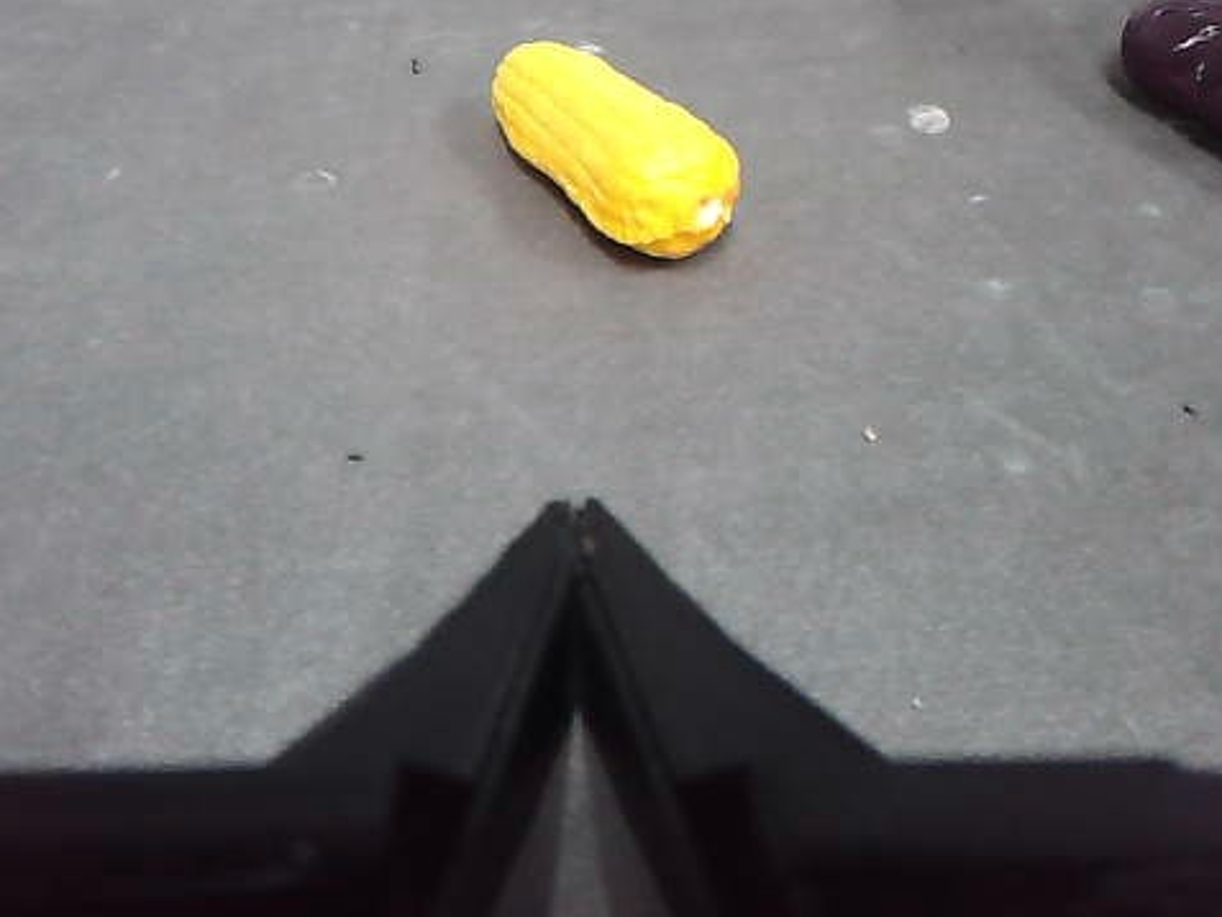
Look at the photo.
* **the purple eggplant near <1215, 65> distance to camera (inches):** 16.2
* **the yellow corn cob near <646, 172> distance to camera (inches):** 13.7
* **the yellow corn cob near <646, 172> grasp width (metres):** 0.046
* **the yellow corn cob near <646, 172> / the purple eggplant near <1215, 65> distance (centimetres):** 21.7
